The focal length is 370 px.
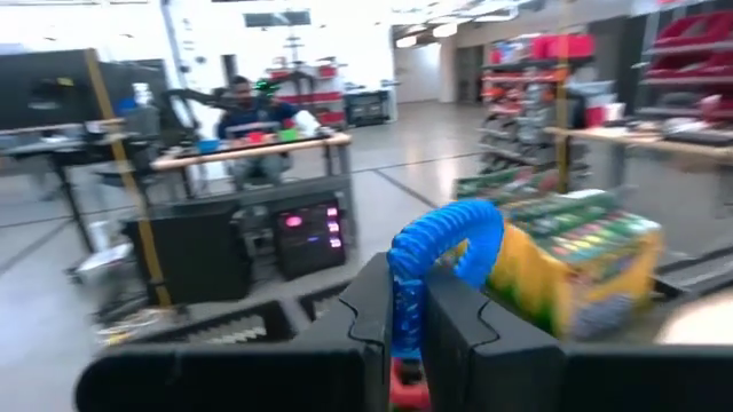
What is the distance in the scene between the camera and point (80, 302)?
2.399 m

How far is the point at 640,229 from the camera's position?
0.701 feet

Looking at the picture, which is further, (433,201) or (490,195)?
(433,201)

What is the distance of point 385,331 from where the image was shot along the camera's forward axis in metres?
0.065

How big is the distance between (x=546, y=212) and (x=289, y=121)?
106.77 inches

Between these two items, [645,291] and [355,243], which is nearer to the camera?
[645,291]

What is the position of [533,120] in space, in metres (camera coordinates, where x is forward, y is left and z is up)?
(2.836, -1.257, 0.682)

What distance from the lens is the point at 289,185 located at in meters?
2.619

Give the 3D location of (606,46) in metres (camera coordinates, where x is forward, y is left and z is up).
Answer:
(4.450, -2.874, 1.981)

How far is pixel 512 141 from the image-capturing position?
10.406 feet

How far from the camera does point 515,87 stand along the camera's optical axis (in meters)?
3.061

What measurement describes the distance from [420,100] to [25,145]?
180.98 inches

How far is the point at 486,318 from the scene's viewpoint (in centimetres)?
6.6

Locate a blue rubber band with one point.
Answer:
(441,234)

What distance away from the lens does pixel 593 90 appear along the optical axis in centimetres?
246.4

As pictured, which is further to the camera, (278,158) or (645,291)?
(278,158)

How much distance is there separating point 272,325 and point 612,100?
2.895 m

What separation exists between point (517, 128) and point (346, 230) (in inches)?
65.16
